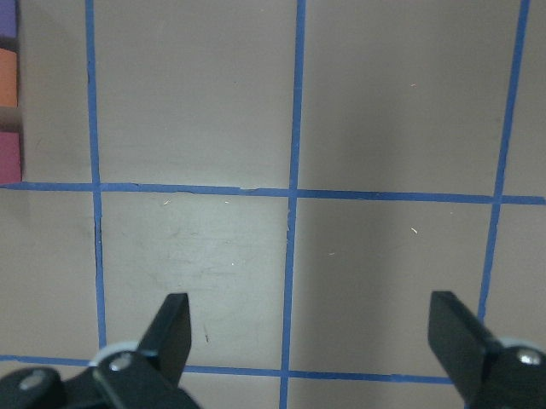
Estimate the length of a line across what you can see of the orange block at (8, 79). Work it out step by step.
Physical size ~ 6.2 cm
Endpoints: (8, 50), (8, 106)
Apparent size = 106 - 50 = 56 px
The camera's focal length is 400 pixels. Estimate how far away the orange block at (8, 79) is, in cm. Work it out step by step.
Depth = focal length * physical size / apparent size = 400 * 6.2 / 56 = 44.3 cm
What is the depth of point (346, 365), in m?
0.512
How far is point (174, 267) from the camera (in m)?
0.500
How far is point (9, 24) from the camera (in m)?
0.451
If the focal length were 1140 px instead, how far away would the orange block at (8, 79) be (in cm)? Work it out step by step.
Depth = focal length * physical size / apparent size = 1140 * 6.2 / 56 = 126.2 cm
